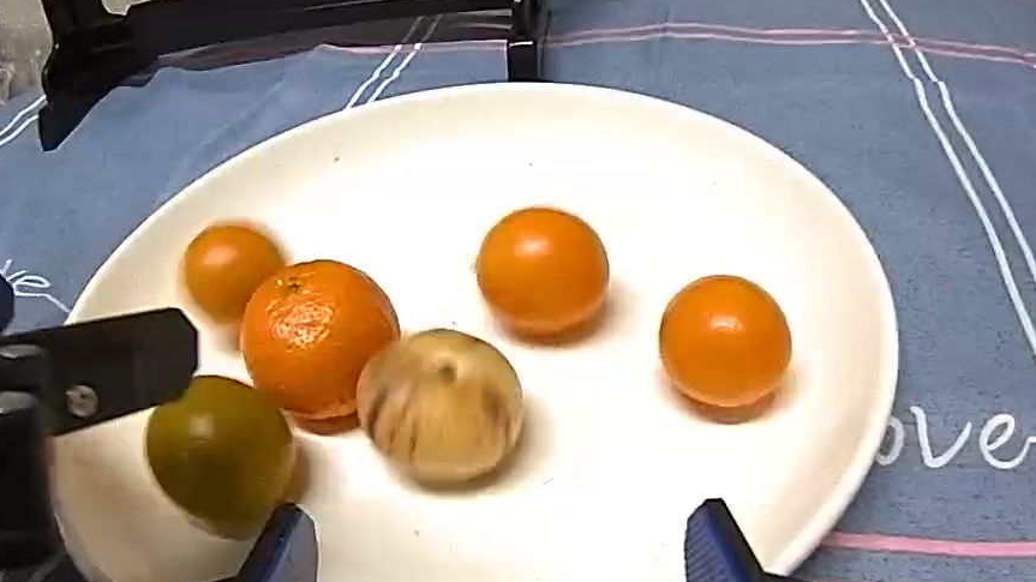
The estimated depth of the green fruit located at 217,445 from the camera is 16.5 cm.
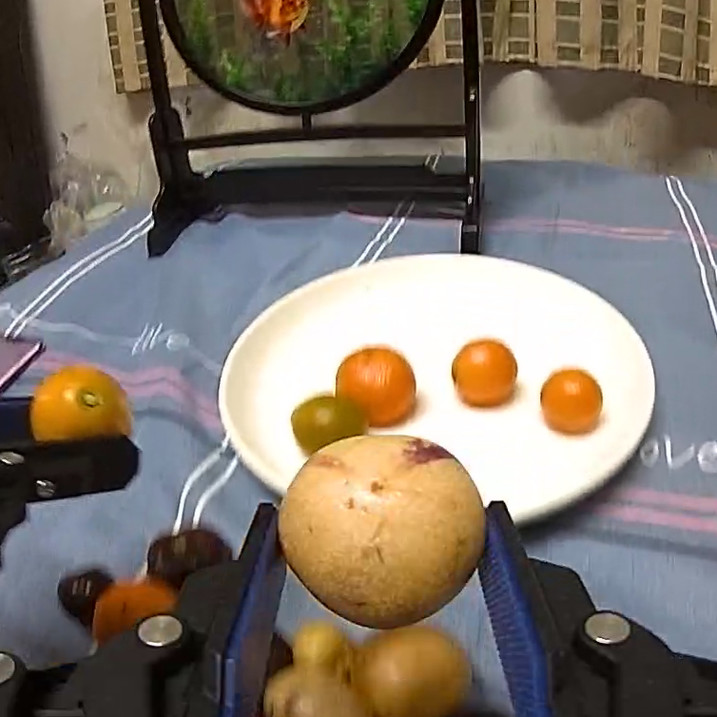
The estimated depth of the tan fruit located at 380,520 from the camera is 9.8 cm.
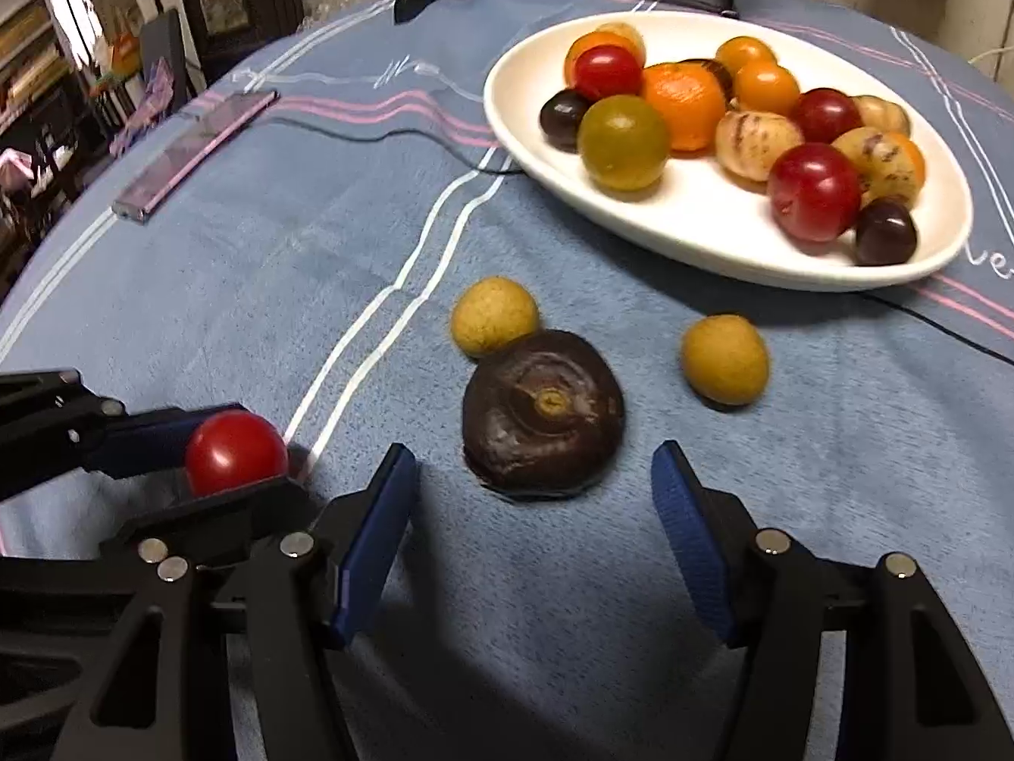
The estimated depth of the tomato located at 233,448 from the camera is 10.1 cm.
